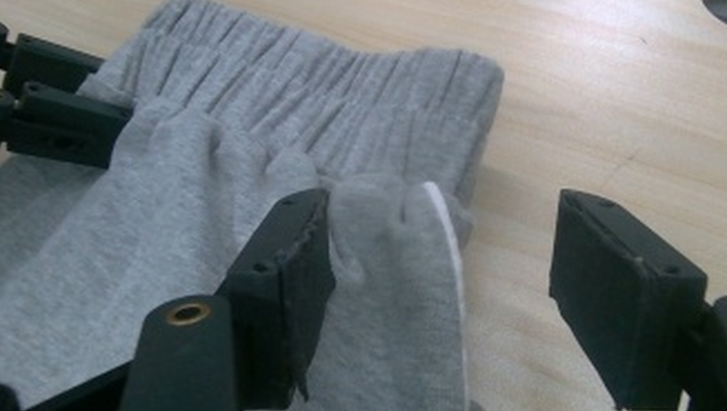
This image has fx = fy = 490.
[request] How far is it from the spot at pixel [585, 256] over to the spot at pixel [94, 194]? Give it in inches.
[reply] 6.2 inches
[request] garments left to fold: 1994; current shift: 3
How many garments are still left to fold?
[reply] There are 1994 garments left to fold.
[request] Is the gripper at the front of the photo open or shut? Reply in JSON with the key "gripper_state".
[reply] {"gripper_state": "open"}
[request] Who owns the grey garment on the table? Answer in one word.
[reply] Unknown
[request] Which one is farther, camera-wise: the spot at pixel [85, 181] or the sweatpants at [203, 167]?
[reply] the spot at pixel [85, 181]
[request] Is the spot at pixel [594, 16] nearer the camera than the spot at pixel [585, 256], or is it the reverse?
[reply] the spot at pixel [585, 256]
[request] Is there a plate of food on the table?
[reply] No, there isn't.
